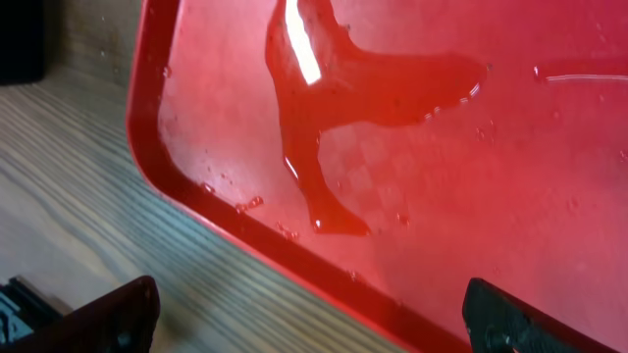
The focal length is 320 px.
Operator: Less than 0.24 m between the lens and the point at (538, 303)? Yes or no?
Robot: yes
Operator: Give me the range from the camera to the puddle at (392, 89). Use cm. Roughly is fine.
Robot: 16 cm from the camera.
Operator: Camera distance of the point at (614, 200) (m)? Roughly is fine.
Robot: It's roughly 0.13 m from the lens.
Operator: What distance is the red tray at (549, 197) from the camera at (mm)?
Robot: It's 144 mm away.
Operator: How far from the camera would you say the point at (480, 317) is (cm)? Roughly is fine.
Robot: The point at (480, 317) sits about 9 cm away.
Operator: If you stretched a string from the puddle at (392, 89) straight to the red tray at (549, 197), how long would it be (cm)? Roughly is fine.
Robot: Roughly 9 cm.
